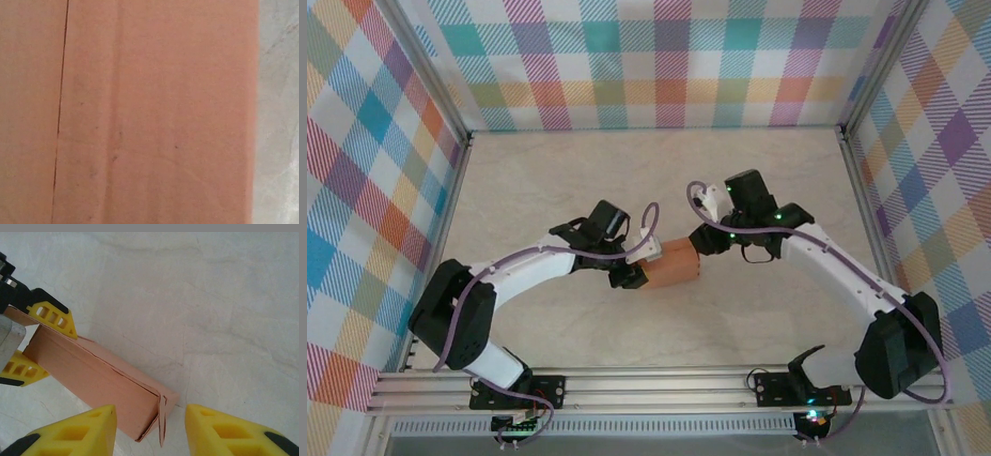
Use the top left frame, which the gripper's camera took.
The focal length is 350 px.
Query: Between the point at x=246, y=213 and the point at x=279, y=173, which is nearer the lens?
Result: The point at x=246, y=213
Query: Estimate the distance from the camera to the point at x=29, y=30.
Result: 6.4 cm
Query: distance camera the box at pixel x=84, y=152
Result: 6.2 cm
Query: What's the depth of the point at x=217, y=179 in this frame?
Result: 6.4 cm
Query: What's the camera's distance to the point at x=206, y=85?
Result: 6.7 cm
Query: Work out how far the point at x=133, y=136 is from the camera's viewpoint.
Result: 6.4 cm
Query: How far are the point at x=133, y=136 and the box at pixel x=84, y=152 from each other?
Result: 0.9 cm
